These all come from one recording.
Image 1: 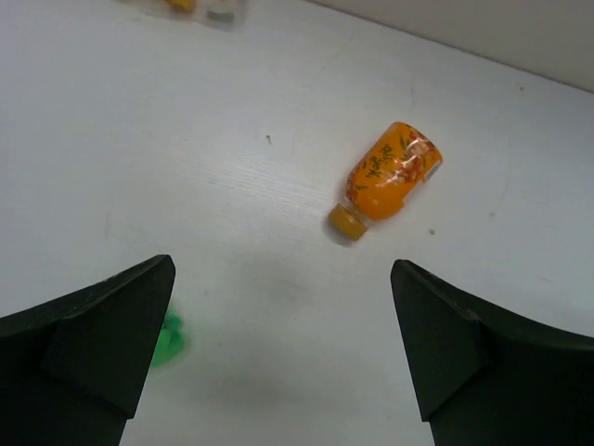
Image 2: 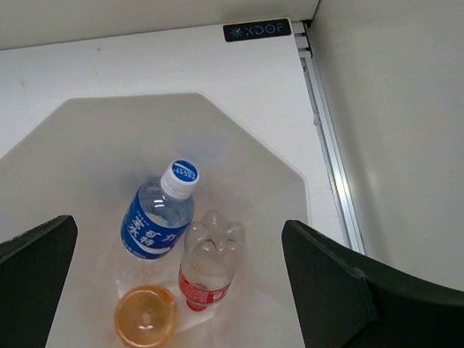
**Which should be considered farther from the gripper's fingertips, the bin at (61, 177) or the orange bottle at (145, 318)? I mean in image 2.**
the orange bottle

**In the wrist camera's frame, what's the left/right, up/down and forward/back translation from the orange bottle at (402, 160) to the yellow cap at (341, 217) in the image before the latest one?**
5.5 cm left, 5.3 cm down, 2.8 cm forward

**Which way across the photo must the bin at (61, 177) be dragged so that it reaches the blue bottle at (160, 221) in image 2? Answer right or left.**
right

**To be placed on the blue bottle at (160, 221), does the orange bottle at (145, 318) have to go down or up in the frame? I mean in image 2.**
up

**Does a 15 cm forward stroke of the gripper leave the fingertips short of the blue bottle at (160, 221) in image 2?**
no

